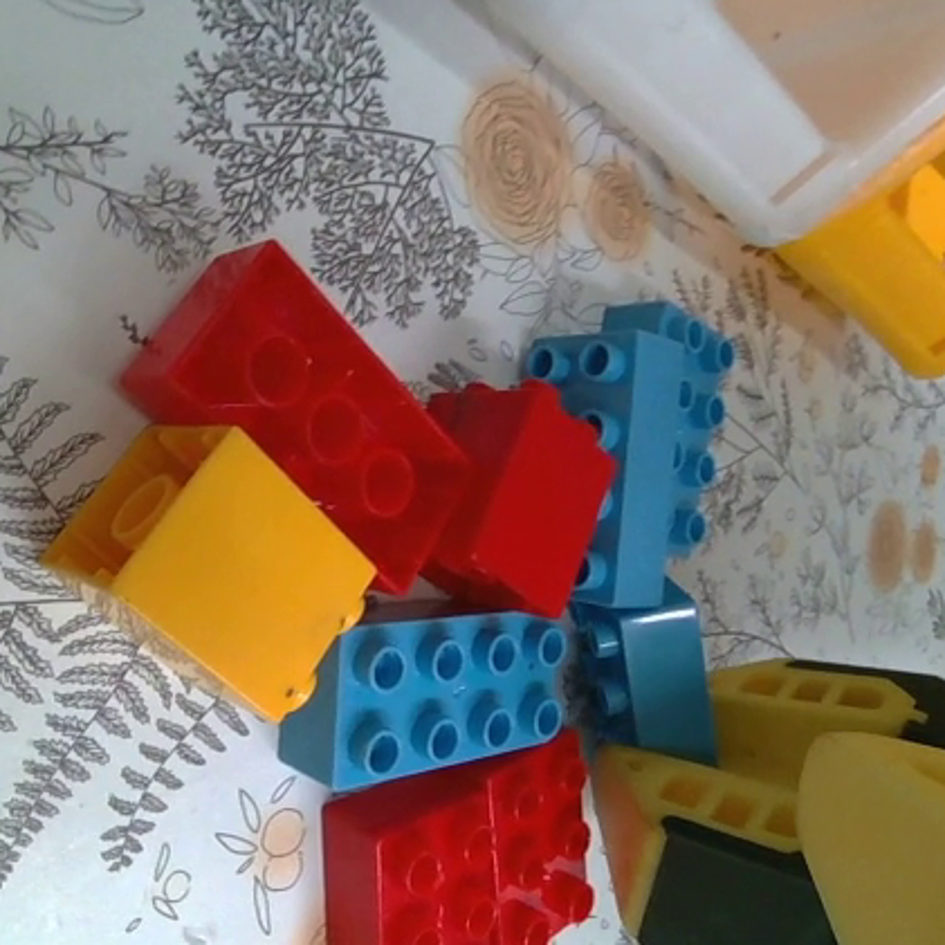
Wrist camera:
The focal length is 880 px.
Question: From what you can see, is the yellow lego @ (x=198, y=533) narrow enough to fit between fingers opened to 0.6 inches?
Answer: No

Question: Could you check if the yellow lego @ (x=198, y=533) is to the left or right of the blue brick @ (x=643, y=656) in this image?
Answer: Left

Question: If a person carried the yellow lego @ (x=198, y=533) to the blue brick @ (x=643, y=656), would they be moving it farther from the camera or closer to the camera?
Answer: Farther

